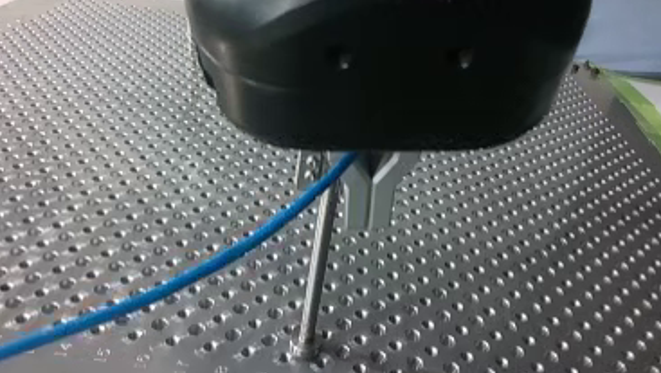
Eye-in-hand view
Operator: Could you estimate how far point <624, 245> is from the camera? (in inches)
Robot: 16.7
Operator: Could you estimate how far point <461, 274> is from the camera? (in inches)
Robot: 14.5
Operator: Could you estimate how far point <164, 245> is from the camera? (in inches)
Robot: 13.8
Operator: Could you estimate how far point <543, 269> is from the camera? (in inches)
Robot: 15.2
